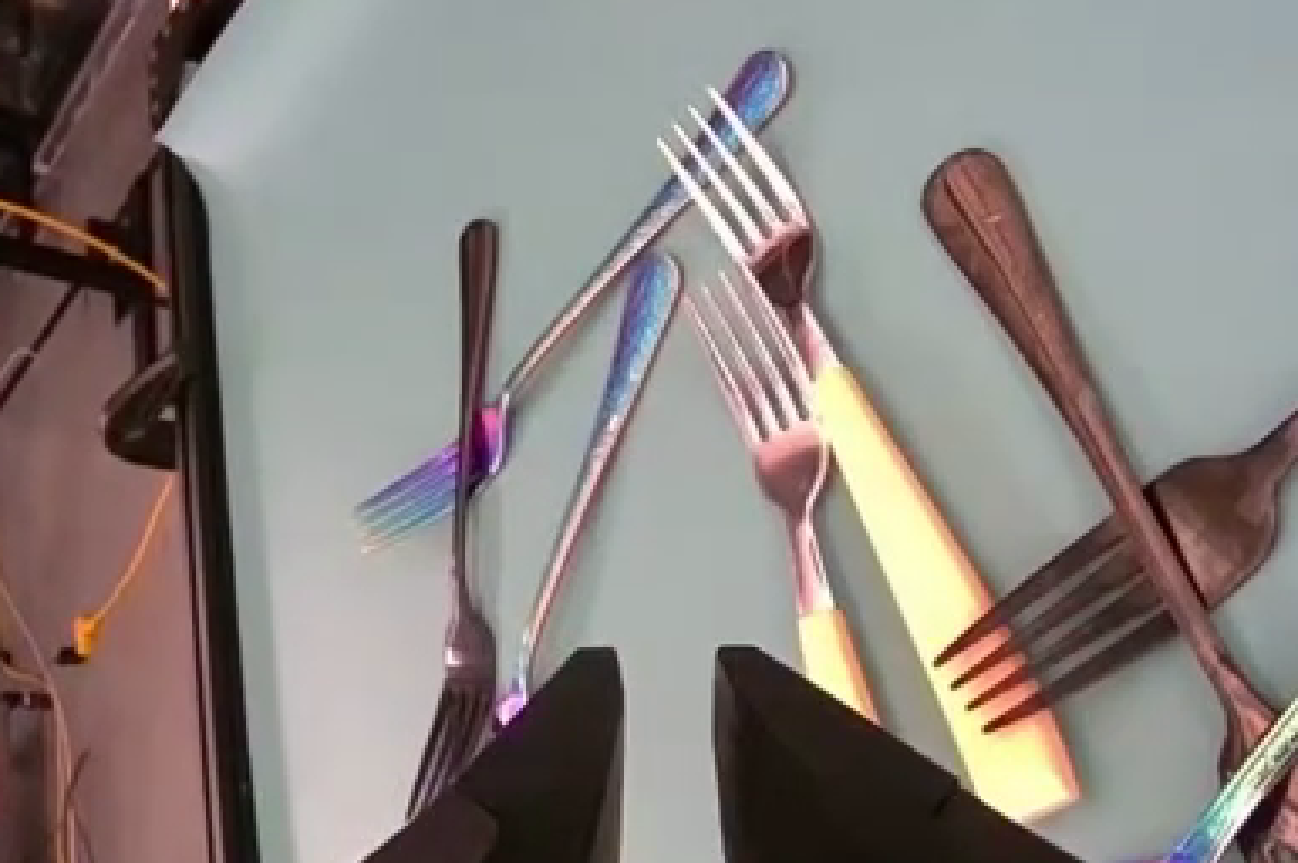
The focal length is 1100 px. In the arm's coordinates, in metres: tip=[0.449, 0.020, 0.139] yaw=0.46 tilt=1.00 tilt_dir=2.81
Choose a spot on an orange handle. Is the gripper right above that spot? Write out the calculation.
Orange handle: at (1016, 770)
Spot straight below the gripper: (1189, 748)
Offset right in the image ≈ -0.030 m
Offset up in the image ≈ -0.003 m
Image right, in the arm's axes = (cos(yaw), sin(yaw)) = (cos(0.46), sin(0.46)) = (0.896, 0.444)
Image up, in the arm's axes = (-sin(yaw), cos(yaw)) = (-0.444, 0.896)
Move = offset right * image right + offset up * image up = -0.030 * (0.896, 0.444) + (-0.003) * (-0.444, 0.896) = (-0.026, -0.016) m
Target = tip + move = (0.449, 0.020) + (-0.026, -0.016) = (0.423, 0.004) m
Length of the move = sqrt((-0.026)^2 + (-0.016)^2) = 0.031 m
Lined up (within 0.02 m)? 0.031 >= 0.02, so no
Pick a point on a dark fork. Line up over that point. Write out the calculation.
Dark fork: at (1083, 618)
Spot straight below the gripper: (1189, 748)
Offset right in the image ≈ -0.014 m
Offset up in the image ≈ 0.026 m
Image right, in the arm's axes = (cos(yaw), sin(yaw)) = (cos(0.46), sin(0.46)) = (0.896, 0.444)
Image up, in the arm's axes = (-sin(yaw), cos(yaw)) = (-0.444, 0.896)
Move = offset right * image right + offset up * image up = -0.014 * (0.896, 0.444) + 0.026 * (-0.444, 0.896) = (-0.024, 0.017) m
Target = tip + move = (0.449, 0.020) + (-0.024, 0.017) = (0.425, 0.037) m
Length of the move = sqrt((-0.024)^2 + 0.017^2) = 0.029 m
Lined up before moving (within 0.02 m)? 0.029 >= 0.02, so no
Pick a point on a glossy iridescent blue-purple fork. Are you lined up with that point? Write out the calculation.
Glossy iridescent blue-purple fork: at (409, 503)
Spot straight below the gripper: (1189, 748)
Offset right in the image ≈ -0.243 m
Offset up in the image ≈ 0.099 m
Image right, in the arm's axes = (cos(yaw), sin(yaw)) = (cos(0.46), sin(0.46)) = (0.896, 0.444)
Image up, in the arm's axes = (-sin(yaw), cos(yaw)) = (-0.444, 0.896)
Move = offset right * image right + offset up * image up = -0.243 * (0.896, 0.444) + 0.099 * (-0.444, 0.896) = (-0.262, -0.019) m
Target = tip + move = (0.449, 0.020) + (-0.262, -0.019) = (0.187, 0.001) m
Length of the move = sqrt((-0.262)^2 + (-0.019)^2) = 0.263 m
Lined up (within 0.02 m)? 0.263 >= 0.02, so no
